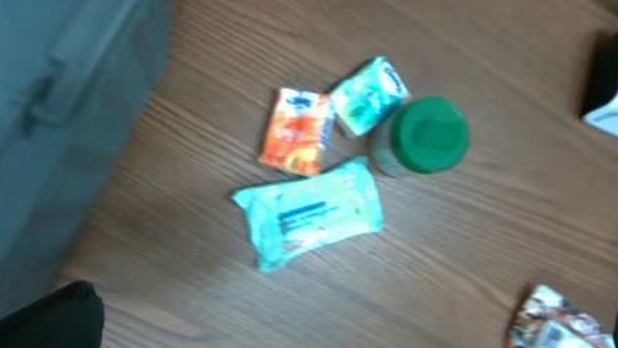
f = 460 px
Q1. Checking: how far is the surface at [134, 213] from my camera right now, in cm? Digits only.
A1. 41.2

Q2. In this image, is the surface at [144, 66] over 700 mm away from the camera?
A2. No.

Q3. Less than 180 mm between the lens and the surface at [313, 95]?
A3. No.

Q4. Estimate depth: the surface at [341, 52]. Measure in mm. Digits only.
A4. 456

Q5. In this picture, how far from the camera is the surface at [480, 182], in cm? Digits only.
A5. 47.7

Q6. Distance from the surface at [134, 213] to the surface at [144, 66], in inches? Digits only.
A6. 6.1

